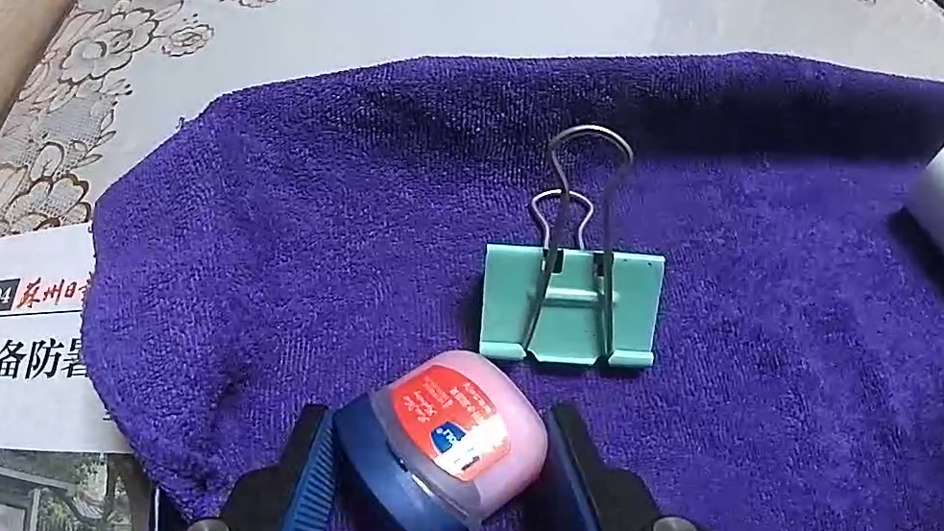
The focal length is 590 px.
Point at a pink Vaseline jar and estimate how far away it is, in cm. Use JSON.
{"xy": [438, 446], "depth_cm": 10.7}
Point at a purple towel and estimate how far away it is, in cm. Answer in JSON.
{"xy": [822, 399], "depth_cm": 12.6}
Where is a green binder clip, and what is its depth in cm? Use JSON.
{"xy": [555, 303], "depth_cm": 13.1}
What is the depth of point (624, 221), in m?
0.159
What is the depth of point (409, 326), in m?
0.142
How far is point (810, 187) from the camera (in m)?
0.165
